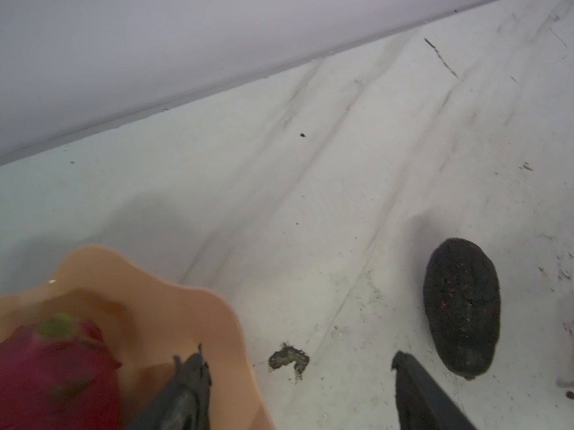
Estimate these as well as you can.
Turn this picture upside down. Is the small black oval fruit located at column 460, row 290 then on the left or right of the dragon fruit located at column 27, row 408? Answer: left
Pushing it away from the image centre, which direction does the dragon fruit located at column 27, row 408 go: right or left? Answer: left
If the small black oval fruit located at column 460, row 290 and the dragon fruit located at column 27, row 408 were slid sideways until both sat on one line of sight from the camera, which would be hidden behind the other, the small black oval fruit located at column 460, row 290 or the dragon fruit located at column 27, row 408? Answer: the small black oval fruit
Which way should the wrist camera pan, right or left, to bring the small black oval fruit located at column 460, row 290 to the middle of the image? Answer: right
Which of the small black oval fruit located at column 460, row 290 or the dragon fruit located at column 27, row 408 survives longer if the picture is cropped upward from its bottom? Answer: the small black oval fruit
